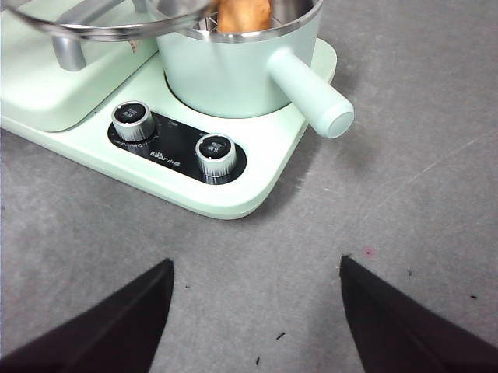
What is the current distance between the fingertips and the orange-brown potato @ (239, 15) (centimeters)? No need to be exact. 25
